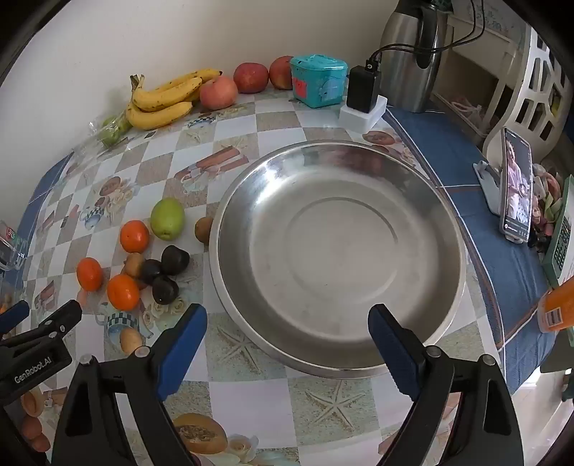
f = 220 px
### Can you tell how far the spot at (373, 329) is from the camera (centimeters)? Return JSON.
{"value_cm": 9.8}

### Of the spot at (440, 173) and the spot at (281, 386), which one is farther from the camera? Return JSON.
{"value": "spot at (440, 173)"}

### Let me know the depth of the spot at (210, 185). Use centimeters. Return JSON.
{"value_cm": 25.1}

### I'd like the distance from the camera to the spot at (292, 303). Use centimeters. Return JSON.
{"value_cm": 18.3}

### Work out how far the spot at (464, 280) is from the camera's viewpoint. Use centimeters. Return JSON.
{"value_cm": 14.5}

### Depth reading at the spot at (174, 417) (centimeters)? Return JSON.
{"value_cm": 13.3}

